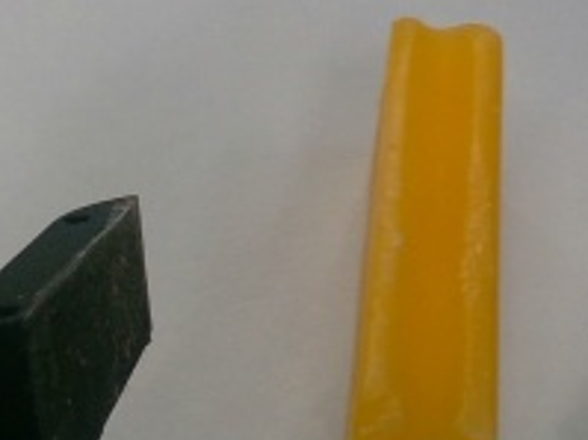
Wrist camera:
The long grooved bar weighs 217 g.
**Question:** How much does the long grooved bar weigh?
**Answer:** 217 g

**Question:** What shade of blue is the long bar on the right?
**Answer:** The long bar isn't blue; it is yellow-orange.

**Question:** How do the yellow block at (432, 240) and the surface at (359, 45) compare, which is closer to the camera?
**Answer:** yellow block at (432, 240)

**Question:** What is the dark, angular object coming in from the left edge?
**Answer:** A gripper finger

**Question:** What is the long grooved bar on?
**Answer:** The long grooved bar is on a plain pale grey surface.

